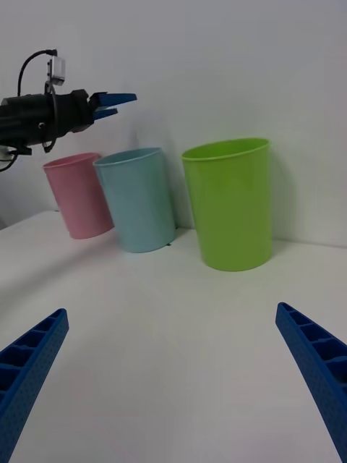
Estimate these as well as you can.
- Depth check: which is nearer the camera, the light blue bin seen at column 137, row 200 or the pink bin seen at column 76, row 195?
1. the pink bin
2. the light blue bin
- 2
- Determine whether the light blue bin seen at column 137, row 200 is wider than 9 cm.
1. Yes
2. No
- 1
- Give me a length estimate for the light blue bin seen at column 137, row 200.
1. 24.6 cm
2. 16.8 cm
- 1
